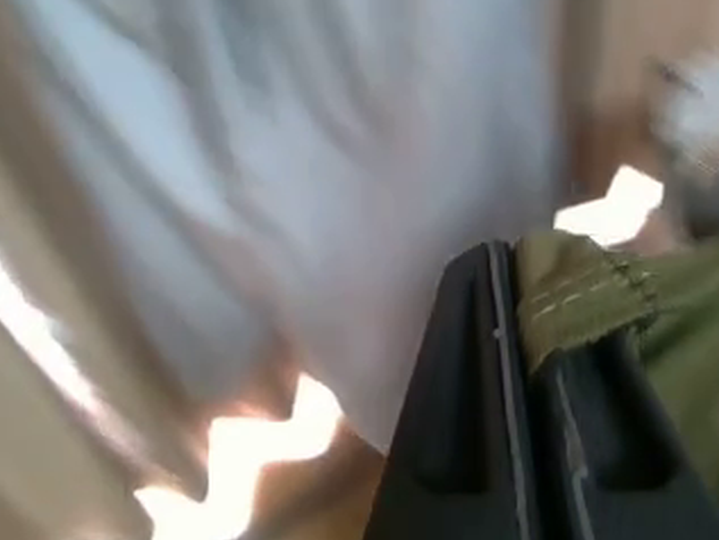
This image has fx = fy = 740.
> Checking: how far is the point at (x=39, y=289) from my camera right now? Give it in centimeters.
Estimated at 72.1 cm.
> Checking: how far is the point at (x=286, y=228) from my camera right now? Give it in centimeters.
Estimated at 56.3 cm.
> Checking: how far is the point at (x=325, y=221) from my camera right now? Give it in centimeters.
Estimated at 54.3 cm.
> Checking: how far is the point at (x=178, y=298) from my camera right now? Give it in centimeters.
Estimated at 80.6 cm.
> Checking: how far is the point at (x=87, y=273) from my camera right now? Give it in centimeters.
Estimated at 76.2 cm.
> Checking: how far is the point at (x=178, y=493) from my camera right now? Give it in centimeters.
Estimated at 103.8 cm.
